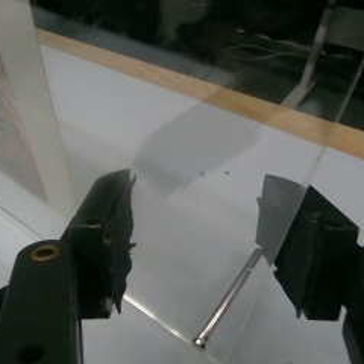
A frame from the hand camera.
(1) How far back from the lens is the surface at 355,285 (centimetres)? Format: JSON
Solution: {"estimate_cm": 7.3}
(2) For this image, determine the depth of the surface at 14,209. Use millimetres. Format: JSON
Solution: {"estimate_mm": 227}
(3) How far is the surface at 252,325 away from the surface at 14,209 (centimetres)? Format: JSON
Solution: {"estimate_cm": 17.5}
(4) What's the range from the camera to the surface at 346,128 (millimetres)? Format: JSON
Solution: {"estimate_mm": 369}
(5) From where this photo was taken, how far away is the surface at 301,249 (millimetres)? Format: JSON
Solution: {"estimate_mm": 80}
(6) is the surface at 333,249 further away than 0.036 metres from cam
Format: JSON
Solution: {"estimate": true}
